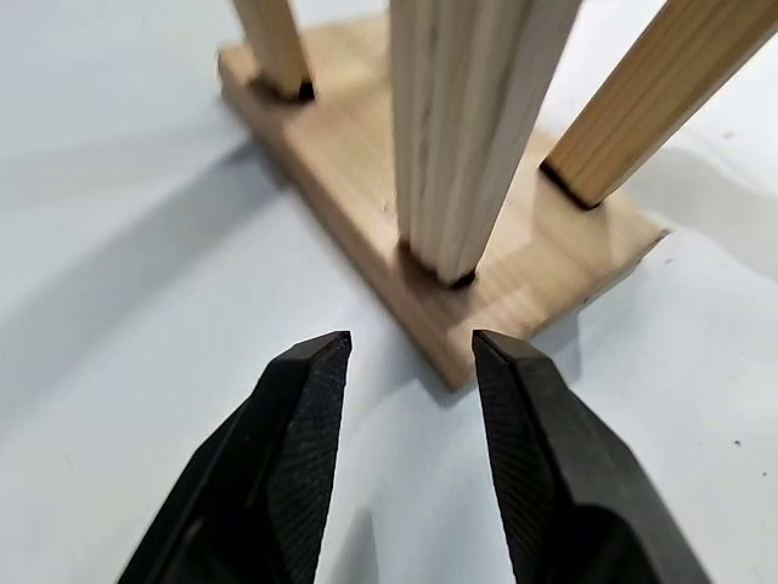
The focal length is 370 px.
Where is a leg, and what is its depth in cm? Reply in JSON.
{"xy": [698, 41], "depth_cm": 13.3}
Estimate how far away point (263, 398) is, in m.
0.065
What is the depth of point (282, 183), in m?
0.224
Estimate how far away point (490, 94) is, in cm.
7.8
